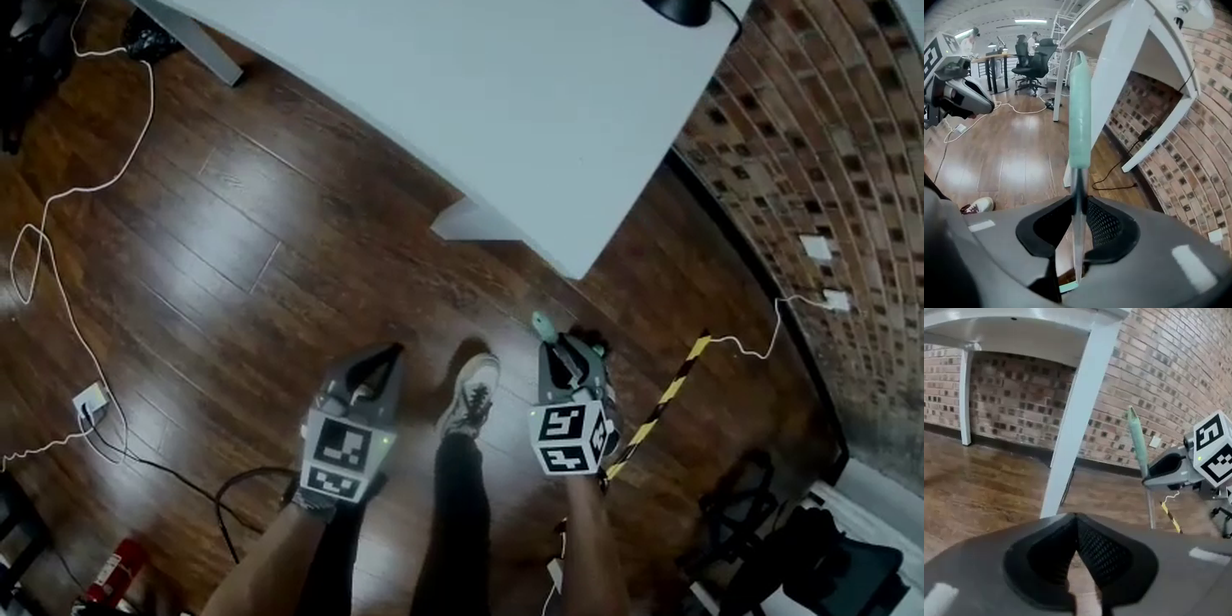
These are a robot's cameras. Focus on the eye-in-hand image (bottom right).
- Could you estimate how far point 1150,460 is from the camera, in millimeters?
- Point 1150,460 sits about 1102 millimeters away.
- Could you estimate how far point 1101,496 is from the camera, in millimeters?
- Point 1101,496 sits about 842 millimeters away.
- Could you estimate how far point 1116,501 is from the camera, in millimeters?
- Point 1116,501 sits about 841 millimeters away.
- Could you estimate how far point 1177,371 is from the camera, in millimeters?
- Point 1177,371 sits about 686 millimeters away.
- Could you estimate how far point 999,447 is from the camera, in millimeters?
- Point 999,447 sits about 898 millimeters away.
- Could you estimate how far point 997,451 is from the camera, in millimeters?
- Point 997,451 sits about 881 millimeters away.
